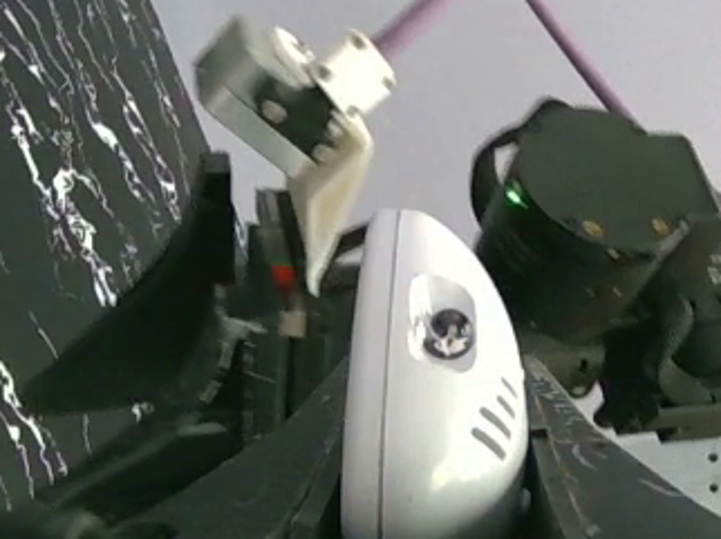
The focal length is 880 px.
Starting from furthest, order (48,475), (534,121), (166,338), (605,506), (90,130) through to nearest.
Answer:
(90,130) → (48,475) → (166,338) → (534,121) → (605,506)

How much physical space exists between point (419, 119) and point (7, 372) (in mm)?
474

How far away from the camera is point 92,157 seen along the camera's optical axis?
57.3 centimetres

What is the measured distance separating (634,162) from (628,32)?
1.808 feet

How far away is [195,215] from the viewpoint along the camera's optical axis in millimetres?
315

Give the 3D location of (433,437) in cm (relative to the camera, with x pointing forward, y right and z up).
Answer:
(8.5, 0.7, -1.6)

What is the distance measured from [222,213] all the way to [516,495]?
9.29 inches

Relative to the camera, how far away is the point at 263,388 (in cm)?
25.1

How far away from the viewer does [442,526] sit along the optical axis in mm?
83

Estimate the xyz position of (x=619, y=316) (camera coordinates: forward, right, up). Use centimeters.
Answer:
(28.0, 8.5, -1.5)

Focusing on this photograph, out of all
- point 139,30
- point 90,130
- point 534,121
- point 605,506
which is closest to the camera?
point 605,506

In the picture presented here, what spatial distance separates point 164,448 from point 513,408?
193 mm

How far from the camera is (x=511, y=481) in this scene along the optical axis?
0.092m

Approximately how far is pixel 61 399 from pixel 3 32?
281 mm

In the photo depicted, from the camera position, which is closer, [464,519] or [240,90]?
[464,519]

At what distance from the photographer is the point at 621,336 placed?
1.041 ft

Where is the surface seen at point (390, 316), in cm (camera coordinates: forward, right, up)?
(9.3, 0.3, -0.5)

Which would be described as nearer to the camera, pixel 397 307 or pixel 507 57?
pixel 397 307

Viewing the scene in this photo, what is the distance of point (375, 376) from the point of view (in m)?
0.089

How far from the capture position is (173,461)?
27.1 centimetres

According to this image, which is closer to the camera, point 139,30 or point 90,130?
point 90,130

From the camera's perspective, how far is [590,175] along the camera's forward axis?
0.829 feet

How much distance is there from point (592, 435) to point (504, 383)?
0.016m
